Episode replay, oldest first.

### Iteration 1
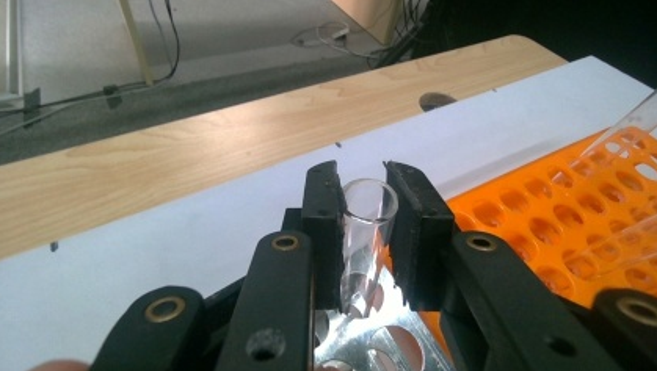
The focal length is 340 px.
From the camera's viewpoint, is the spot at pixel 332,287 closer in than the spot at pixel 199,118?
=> Yes.
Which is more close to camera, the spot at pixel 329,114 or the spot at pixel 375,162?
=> The spot at pixel 375,162.
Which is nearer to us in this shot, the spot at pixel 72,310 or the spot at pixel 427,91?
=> The spot at pixel 72,310.

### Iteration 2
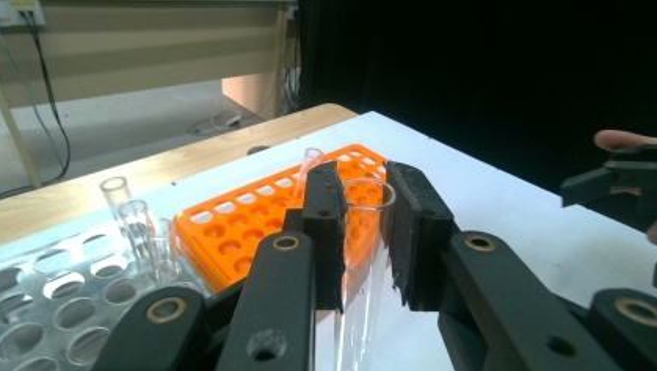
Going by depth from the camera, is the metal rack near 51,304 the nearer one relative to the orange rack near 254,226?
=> Yes.
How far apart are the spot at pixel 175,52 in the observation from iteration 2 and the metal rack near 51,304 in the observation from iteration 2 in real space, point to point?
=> 152.0 centimeters.
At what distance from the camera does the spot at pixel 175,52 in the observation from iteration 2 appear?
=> 146.0 centimeters.
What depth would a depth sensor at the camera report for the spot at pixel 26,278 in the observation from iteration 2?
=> 19.2 centimeters.
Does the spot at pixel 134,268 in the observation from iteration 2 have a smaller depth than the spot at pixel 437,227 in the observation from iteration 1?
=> No.
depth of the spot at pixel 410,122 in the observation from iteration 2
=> 132.8 centimeters.
